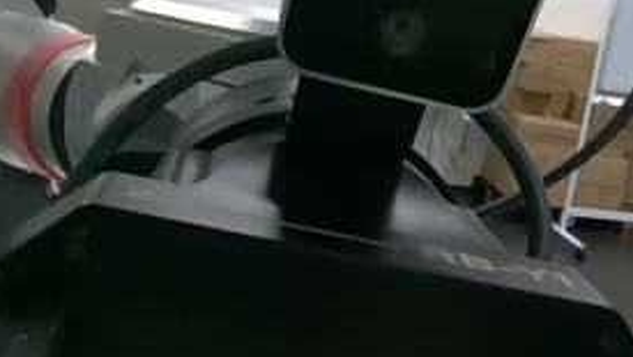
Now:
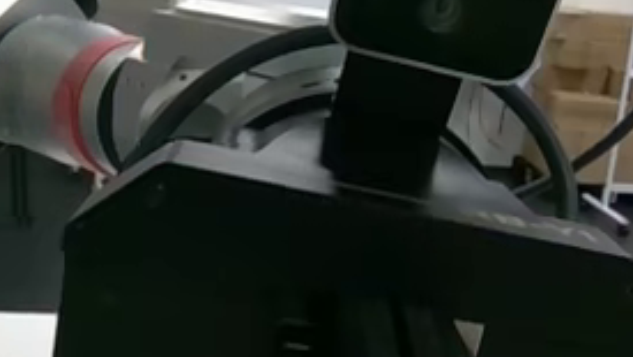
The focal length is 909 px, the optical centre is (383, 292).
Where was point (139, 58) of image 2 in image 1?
[92, 60]
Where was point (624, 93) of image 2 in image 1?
[586, 118]
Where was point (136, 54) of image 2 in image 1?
[90, 55]
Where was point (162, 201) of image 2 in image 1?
moved
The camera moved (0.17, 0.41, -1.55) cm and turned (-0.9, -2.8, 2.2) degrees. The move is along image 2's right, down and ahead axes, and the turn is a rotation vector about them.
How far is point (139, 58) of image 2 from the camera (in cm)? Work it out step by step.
Same point in image 1: (92, 60)
Lens distortion: small
With the camera's turn undone = (92, 60) rotated by (0.9, 2.8, -2.2) degrees = (130, 59)
Parallax in x = 130 - 139 = -9 px, too small to triangulate
Estimated depth ≈ 36.1 cm
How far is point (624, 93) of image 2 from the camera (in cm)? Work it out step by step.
Same point in image 1: (586, 118)
Lens distortion: small
With the camera's turn undone = (586, 118) rotated by (0.9, 2.8, -2.2) degrees = (627, 92)
Parallax in x = 627 - 624 = 3 px, too small to triangulate
Estimated depth ≈ 476.1 cm
